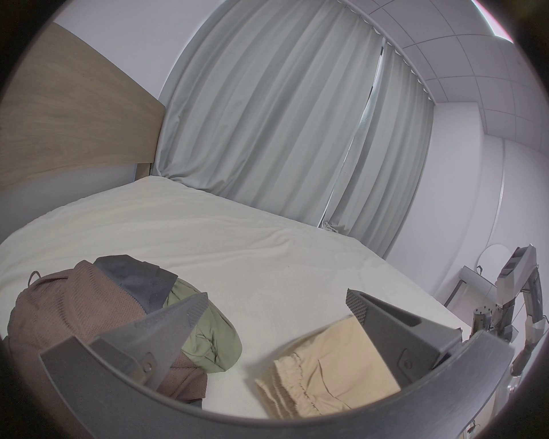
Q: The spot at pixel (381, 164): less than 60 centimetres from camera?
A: no
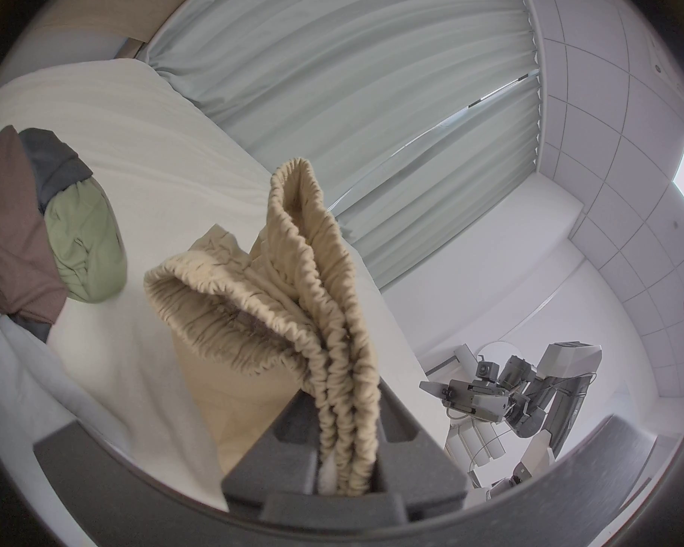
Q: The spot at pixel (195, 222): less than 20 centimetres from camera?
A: no
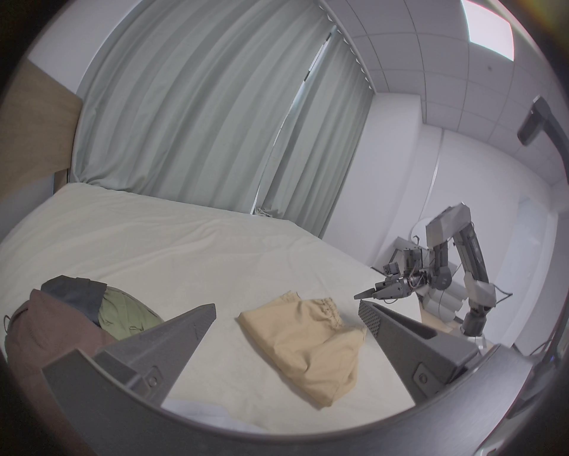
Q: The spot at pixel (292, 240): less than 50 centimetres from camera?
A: no
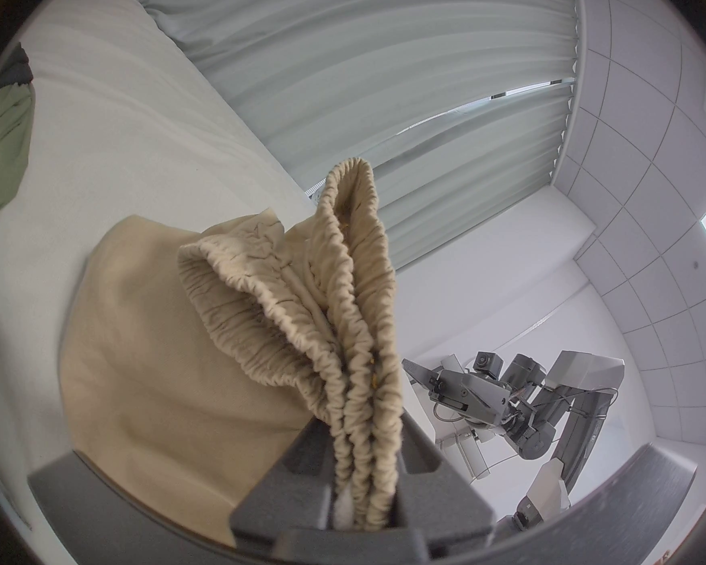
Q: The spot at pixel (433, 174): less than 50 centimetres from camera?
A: no
